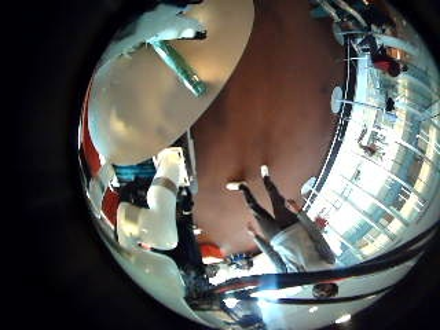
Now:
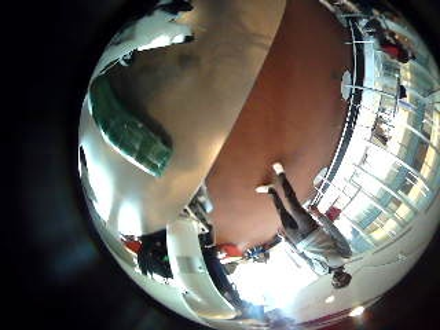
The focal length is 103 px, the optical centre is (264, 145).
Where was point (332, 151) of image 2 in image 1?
[320, 162]
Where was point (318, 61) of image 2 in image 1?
[308, 76]
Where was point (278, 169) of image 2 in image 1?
[264, 172]
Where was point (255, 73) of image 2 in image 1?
[226, 78]
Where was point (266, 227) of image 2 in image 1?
[251, 233]
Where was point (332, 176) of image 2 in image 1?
[319, 187]
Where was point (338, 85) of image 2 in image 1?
[328, 100]
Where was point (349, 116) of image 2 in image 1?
[339, 129]
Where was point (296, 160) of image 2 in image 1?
[283, 166]
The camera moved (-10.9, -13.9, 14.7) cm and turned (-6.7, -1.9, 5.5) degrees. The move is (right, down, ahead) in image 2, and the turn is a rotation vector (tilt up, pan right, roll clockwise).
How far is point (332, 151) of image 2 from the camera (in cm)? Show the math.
In image 1: (320, 162)
Lens distortion: too large to triangulate
Estimated depth ≈ 229.3 cm
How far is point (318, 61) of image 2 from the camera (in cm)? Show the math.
In image 1: (308, 76)
Lens distortion: too large to triangulate
Estimated depth ≈ 100.2 cm
